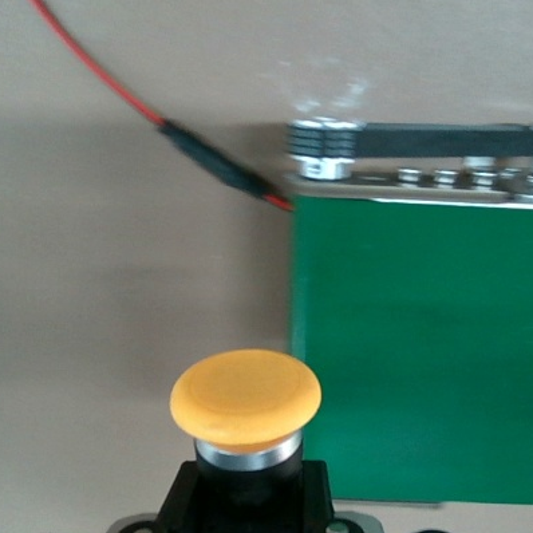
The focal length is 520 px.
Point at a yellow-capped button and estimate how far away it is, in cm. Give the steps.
Location: (245, 395)
Endpoints: (172, 415), (320, 386)
Span in the image = √((320 - 172)² + (415 - 386)²) = 151 px
Real span ≈ 3.8 cm
Distance from the camera = focal length × real span / span in the image = 520 × 3.8 / 151 = 13.1 cm
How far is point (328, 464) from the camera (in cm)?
24.6
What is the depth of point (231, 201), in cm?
26.4
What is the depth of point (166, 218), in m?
0.269
